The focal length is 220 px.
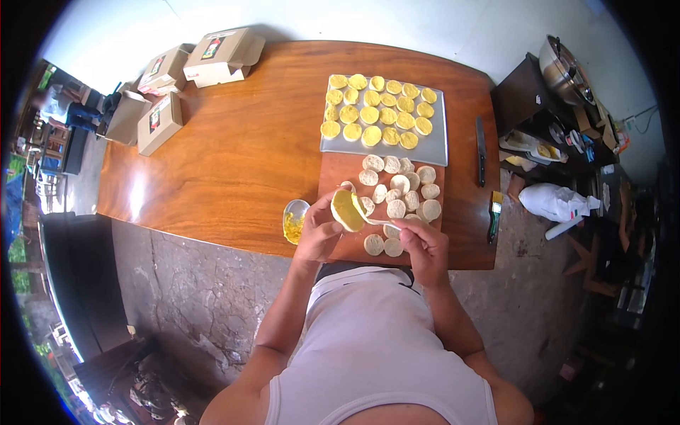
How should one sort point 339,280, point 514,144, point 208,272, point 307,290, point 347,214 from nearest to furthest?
1. point 347,214
2. point 307,290
3. point 339,280
4. point 514,144
5. point 208,272

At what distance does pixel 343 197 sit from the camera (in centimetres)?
34.0

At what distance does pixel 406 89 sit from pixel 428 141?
0.219 metres

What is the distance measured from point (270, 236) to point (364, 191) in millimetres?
347

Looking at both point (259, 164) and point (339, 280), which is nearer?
point (339, 280)

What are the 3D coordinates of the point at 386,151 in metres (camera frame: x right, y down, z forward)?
(0.159, -0.203, 0.715)

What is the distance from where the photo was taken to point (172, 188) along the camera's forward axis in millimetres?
714

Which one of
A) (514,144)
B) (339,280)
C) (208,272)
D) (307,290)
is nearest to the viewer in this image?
(307,290)

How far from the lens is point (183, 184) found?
715mm

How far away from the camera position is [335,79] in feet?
2.336

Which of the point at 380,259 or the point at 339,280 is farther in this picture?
the point at 380,259

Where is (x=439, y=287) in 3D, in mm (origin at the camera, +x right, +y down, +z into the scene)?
(157, 121, 304)

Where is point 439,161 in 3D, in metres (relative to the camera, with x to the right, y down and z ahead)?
(0.353, -0.175, 0.698)

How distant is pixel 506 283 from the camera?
137.3 centimetres

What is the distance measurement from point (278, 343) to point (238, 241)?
1.480 feet

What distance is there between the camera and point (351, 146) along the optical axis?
2.396 feet

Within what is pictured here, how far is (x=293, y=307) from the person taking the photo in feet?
1.227

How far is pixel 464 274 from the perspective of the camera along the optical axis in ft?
4.630

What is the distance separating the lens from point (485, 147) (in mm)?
697

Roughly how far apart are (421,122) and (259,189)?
2.048 ft

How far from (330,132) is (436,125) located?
0.399m

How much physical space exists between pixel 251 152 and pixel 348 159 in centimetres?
35.3
